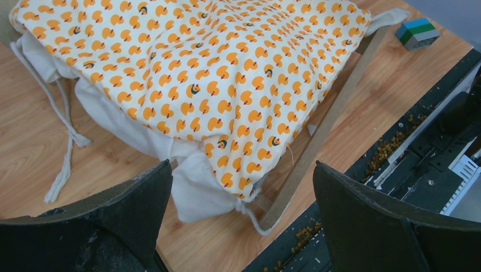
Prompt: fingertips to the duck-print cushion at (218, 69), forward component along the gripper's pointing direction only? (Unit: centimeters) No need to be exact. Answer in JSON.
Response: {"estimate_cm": 15}

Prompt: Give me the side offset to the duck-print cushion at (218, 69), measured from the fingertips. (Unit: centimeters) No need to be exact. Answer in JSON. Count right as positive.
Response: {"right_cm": -3}

